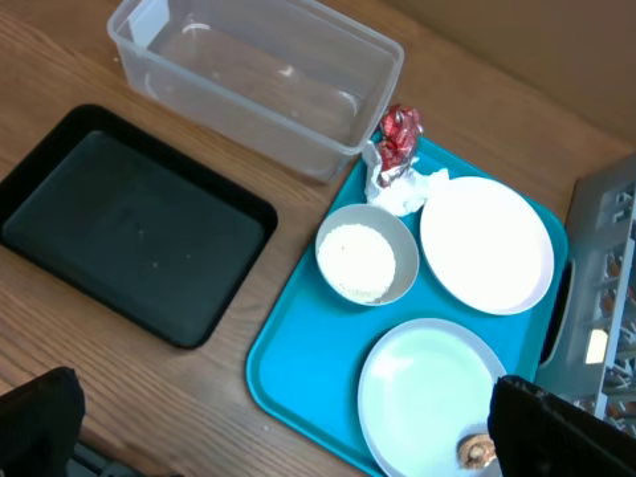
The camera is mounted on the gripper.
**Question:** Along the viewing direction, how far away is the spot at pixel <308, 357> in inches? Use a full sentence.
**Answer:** The camera's distance to the spot at pixel <308, 357> comes out to 19 inches.

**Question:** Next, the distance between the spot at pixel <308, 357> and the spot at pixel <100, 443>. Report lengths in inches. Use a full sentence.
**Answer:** The distance from the spot at pixel <308, 357> to the spot at pixel <100, 443> is 9 inches.

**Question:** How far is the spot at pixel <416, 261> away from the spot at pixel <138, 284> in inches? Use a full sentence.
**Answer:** Measured in 3D, the distance from the spot at pixel <416, 261> to the spot at pixel <138, 284> is 12 inches.

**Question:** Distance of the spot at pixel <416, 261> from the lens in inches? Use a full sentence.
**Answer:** The camera depth at the spot at pixel <416, 261> is 20 inches.

